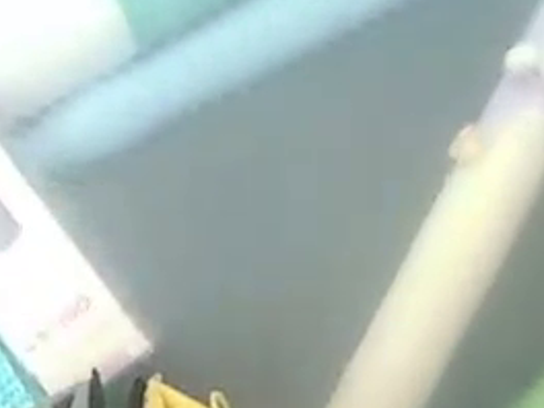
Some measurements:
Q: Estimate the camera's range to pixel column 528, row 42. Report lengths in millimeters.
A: ~171 millimeters
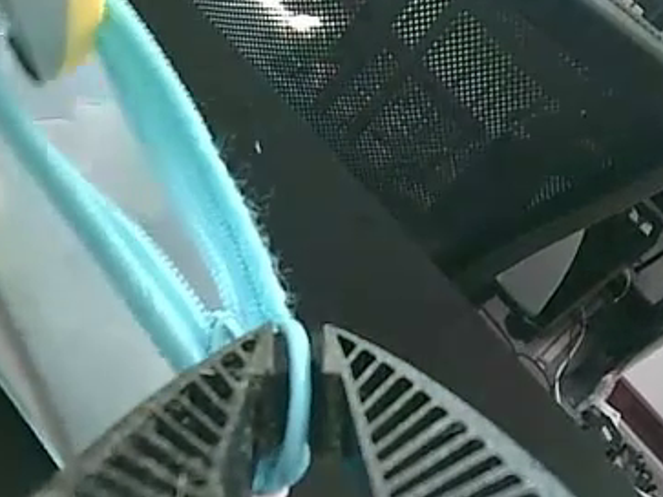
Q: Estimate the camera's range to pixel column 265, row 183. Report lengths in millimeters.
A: ~484 millimeters
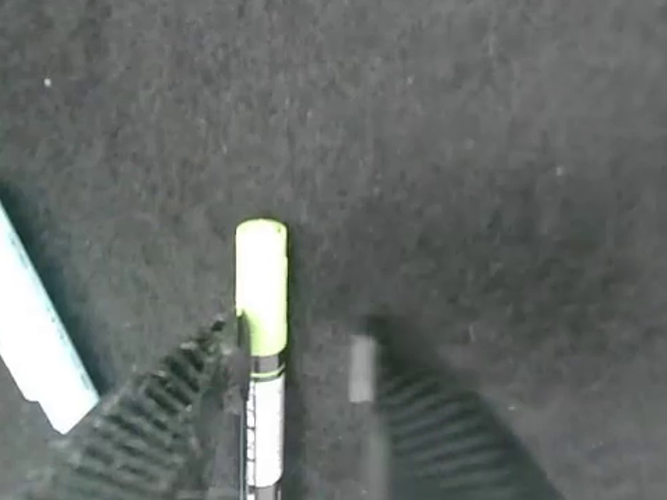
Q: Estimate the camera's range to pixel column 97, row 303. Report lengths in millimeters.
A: ~129 millimeters
